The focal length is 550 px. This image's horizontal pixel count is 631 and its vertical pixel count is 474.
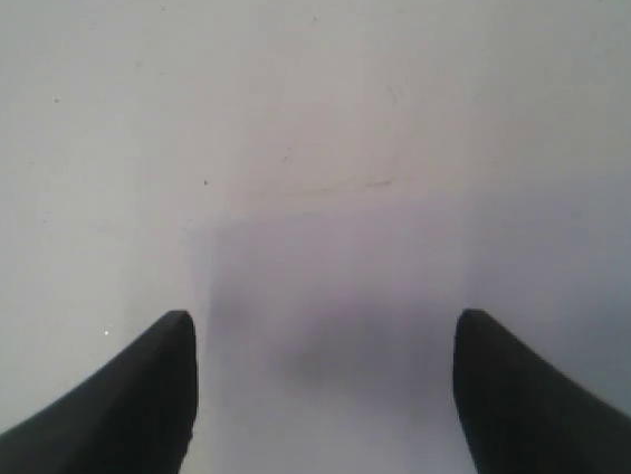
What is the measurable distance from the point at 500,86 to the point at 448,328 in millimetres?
66

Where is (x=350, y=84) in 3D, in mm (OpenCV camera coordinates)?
(9, -41, 144)

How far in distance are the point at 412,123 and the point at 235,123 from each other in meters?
0.05

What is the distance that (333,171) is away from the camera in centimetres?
14.5

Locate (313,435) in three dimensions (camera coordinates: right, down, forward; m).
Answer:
(-0.001, 0.051, 0.146)

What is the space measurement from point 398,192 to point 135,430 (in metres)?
0.09

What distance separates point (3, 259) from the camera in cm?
14.2

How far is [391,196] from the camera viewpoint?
5.72 inches

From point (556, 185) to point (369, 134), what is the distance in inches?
2.04

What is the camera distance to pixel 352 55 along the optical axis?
0.14 metres

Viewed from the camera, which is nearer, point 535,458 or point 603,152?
point 535,458

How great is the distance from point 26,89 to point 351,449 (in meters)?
0.12

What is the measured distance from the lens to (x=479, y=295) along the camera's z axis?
0.481ft

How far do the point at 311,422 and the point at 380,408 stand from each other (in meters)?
0.02

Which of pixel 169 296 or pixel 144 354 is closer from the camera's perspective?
pixel 144 354

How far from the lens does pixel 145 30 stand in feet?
0.47

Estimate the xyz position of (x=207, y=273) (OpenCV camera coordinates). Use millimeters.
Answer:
(-28, 9, 144)

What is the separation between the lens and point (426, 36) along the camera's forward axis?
0.474 feet

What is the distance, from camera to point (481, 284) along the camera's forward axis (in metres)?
0.15

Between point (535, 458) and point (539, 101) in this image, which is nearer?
point (535, 458)

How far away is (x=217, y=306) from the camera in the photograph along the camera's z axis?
144 mm
